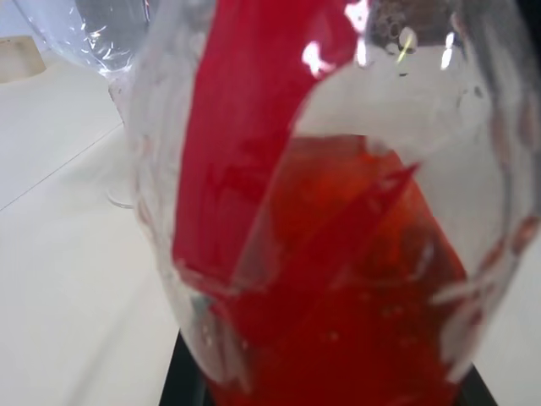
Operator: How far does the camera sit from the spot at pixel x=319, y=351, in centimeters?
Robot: 7 centimeters
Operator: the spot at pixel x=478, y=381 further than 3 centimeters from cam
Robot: Yes
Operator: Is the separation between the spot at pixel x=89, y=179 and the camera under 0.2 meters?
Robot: No
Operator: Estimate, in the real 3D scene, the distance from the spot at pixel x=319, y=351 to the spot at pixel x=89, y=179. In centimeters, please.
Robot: 27 centimeters
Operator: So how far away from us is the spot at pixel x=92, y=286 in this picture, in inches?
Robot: 7 inches
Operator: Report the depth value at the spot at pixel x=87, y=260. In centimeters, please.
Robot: 20 centimeters
